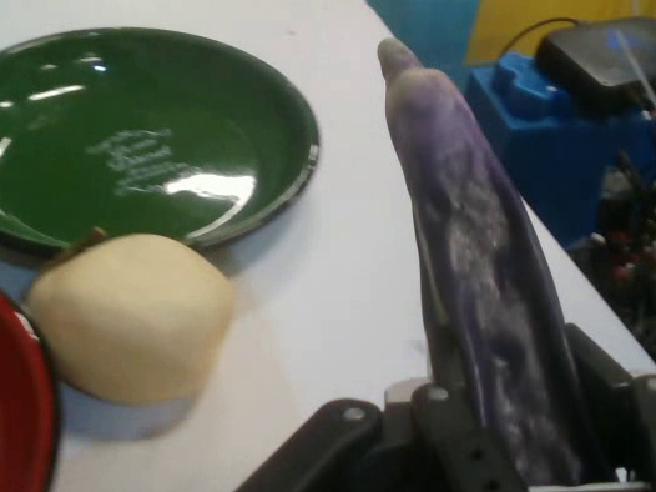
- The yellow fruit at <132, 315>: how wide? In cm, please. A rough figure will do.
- approximately 9 centimetres
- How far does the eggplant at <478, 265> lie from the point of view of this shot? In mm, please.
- approximately 178 millimetres
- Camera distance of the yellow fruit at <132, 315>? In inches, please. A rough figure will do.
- approximately 12 inches
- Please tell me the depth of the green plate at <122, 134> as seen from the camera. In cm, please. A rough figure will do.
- approximately 49 centimetres
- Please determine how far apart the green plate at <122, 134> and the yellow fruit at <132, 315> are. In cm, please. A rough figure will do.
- approximately 21 centimetres
